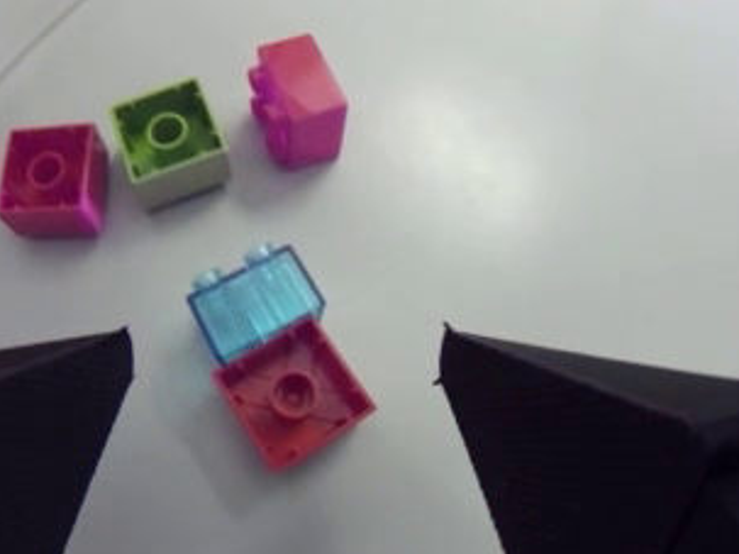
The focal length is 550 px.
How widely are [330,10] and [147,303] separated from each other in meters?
0.141

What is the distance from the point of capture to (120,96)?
7.33 inches

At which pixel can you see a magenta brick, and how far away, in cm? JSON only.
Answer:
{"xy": [49, 181], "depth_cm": 15.8}

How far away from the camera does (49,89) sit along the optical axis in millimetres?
183

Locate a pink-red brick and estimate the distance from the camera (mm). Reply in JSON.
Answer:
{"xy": [296, 101], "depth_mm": 160}

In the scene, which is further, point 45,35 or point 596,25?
point 596,25

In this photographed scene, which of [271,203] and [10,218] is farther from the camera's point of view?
[271,203]

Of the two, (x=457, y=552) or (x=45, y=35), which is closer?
(x=457, y=552)

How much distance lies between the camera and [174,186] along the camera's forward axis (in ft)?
0.542

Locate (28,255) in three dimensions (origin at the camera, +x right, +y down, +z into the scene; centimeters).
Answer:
(-11.5, -0.5, 16.3)

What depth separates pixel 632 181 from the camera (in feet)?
0.681

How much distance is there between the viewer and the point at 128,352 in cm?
10.2

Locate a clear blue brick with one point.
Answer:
(257, 298)

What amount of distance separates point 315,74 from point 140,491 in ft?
0.459

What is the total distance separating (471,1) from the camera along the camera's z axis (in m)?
0.226

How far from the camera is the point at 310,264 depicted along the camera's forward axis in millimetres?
178

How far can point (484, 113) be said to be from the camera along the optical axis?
0.206m

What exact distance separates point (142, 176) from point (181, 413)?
0.251 feet

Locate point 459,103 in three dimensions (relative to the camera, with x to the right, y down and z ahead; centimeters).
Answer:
(3.6, -6.6, 20.6)

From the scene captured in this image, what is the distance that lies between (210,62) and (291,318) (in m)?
0.115

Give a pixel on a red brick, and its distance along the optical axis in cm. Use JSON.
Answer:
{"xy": [293, 401], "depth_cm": 14.8}
